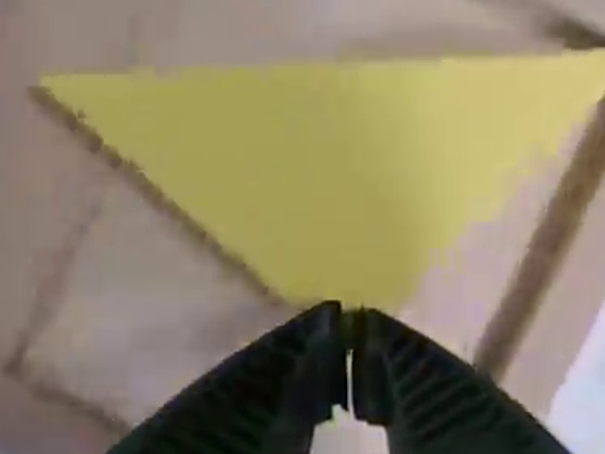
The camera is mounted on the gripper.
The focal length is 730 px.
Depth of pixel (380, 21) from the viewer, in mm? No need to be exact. Approximately 123mm
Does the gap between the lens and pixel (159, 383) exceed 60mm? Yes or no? Yes
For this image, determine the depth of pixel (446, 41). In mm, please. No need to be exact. Approximately 122mm
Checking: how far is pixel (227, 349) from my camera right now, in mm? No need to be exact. Approximately 136mm
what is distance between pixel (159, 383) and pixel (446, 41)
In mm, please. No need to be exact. Approximately 80mm
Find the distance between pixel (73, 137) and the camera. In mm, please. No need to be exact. Approximately 131mm
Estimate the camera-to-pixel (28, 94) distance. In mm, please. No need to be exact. Approximately 130mm
